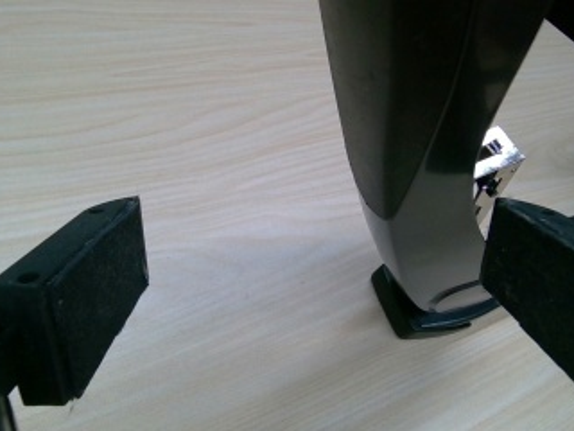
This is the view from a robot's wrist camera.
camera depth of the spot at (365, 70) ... 6 centimetres
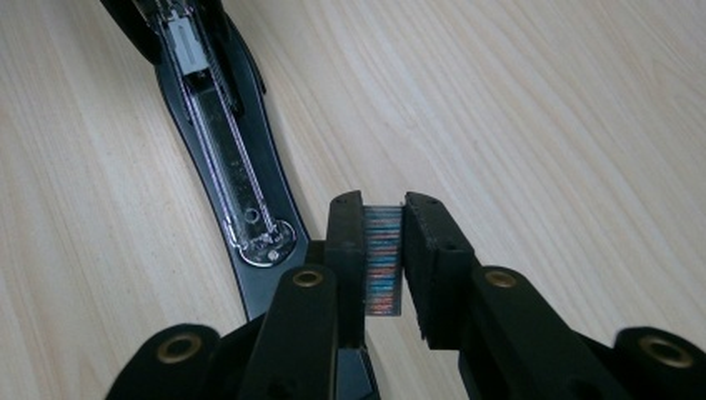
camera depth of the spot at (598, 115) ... 21 centimetres
